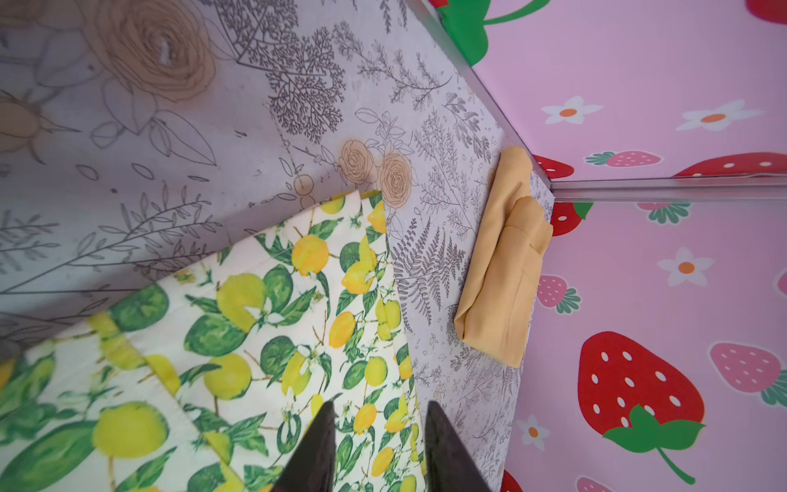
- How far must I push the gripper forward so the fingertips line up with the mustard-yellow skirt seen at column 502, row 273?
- The along-axis distance from the fingertips to the mustard-yellow skirt seen at column 502, row 273 works out to 208 millimetres.
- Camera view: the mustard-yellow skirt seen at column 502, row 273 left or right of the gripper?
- With respect to the fingers, the mustard-yellow skirt seen at column 502, row 273 is located on the right.
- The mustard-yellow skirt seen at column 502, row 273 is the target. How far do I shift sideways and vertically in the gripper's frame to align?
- To center the mustard-yellow skirt seen at column 502, row 273 on the tool axis, the gripper moves 139 millimetres right and 67 millimetres down.
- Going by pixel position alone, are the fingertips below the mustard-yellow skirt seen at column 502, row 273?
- Yes.
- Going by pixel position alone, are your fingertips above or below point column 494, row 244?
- The fingertips appear below point column 494, row 244 in the camera image.
